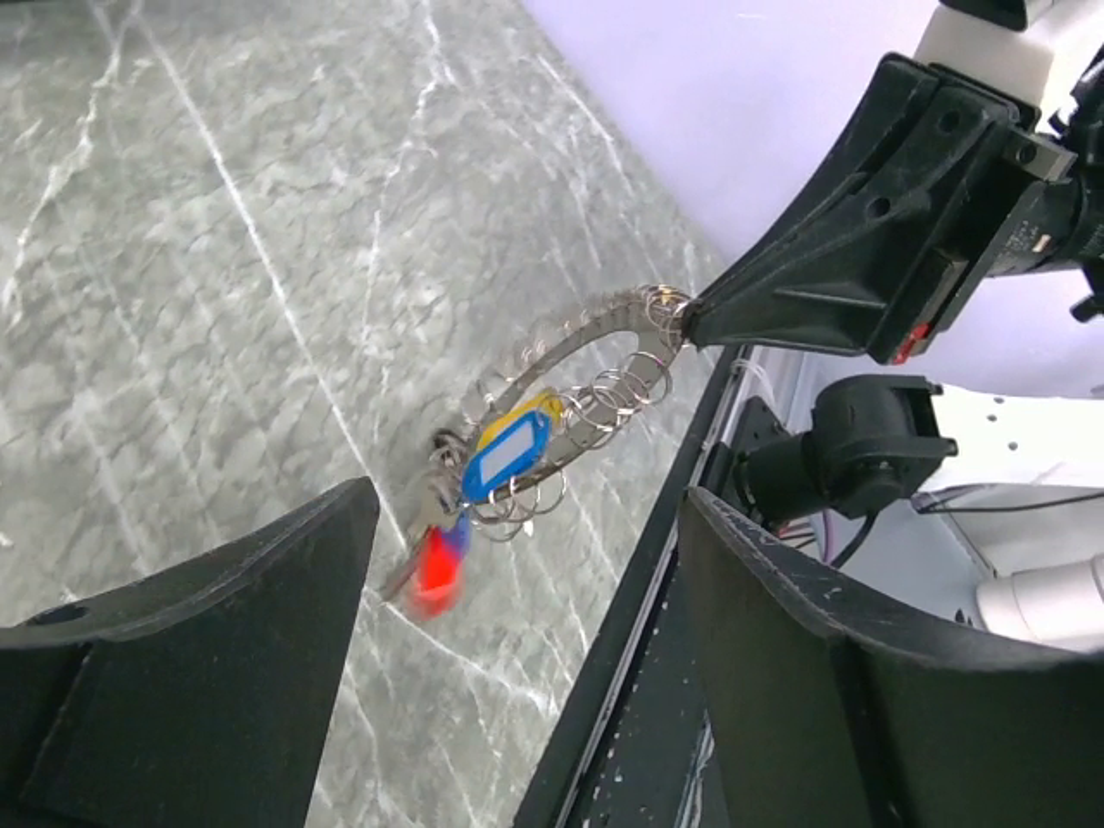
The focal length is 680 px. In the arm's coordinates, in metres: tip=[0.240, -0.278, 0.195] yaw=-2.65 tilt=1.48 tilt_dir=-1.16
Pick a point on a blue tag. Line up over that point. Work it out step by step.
Blue tag: at (511, 456)
Spot straight below the gripper: (249, 650)
Error right in the image: about 0.056 m
Error up in the image: about 0.068 m
Image right, in the arm's axes = (cos(yaw), sin(yaw)) = (cos(-2.65), sin(-2.65)) = (-0.882, -0.472)
Image up, in the arm's axes = (-sin(yaw), cos(yaw)) = (0.472, -0.882)
Move = error right * image right + error up * image up = 0.056 * (-0.882, -0.472) + 0.068 * (0.472, -0.882) = (-0.017, -0.086) m
Target = tip + move = (0.240, -0.278) + (-0.017, -0.086) = (0.223, -0.364) m
Length of the move = sqrt((-0.017)^2 + (-0.086)^2) = 0.088 m
Lined up already (within 0.02 m)? 0.088 >= 0.02, so no
